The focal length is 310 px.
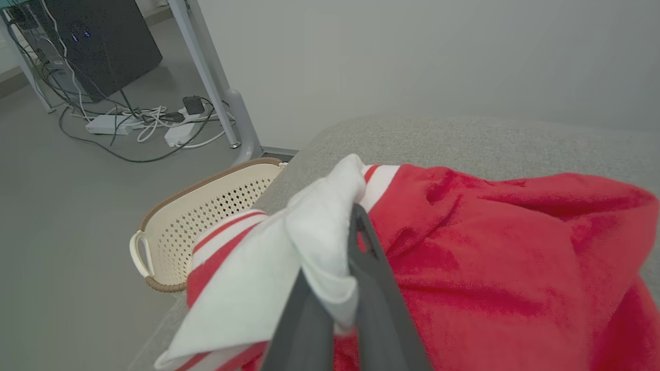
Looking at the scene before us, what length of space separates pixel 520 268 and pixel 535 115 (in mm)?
531

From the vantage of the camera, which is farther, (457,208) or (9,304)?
(9,304)

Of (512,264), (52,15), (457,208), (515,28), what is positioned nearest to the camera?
(512,264)

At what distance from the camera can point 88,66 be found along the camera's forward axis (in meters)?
1.499

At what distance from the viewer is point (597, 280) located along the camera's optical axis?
0.123 m

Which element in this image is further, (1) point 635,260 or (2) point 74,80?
(2) point 74,80

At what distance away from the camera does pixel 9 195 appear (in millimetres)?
1150

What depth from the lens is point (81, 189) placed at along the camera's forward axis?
1084 millimetres

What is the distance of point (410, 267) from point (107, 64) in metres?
1.942

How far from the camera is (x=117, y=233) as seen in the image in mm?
897

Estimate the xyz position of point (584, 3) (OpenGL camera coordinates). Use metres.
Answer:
(0.362, 0.261, -0.404)

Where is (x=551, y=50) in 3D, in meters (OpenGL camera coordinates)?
(0.349, 0.214, -0.458)

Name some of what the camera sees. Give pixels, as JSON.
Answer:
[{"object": "cream perforated basket", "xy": [203, 226]}]

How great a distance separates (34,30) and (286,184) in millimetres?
1755

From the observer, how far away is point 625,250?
5.11 inches

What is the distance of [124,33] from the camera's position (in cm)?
160.5

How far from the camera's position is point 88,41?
1475 millimetres

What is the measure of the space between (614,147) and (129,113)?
5.094 feet
